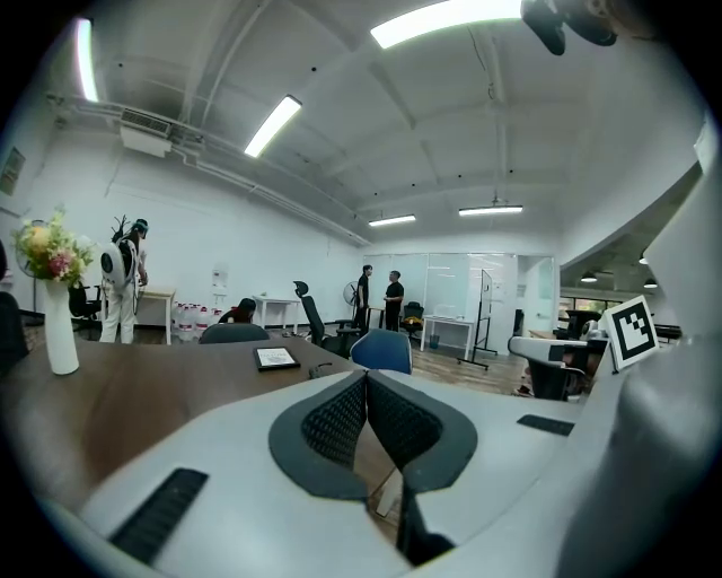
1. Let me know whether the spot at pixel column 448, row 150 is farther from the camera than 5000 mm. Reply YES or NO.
NO
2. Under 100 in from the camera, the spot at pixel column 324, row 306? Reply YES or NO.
NO
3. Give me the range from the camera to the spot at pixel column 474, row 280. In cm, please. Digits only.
353.0
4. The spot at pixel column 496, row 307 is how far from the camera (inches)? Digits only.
124.3
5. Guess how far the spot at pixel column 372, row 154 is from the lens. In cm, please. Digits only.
248.8
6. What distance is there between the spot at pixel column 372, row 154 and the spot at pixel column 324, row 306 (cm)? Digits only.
359.1
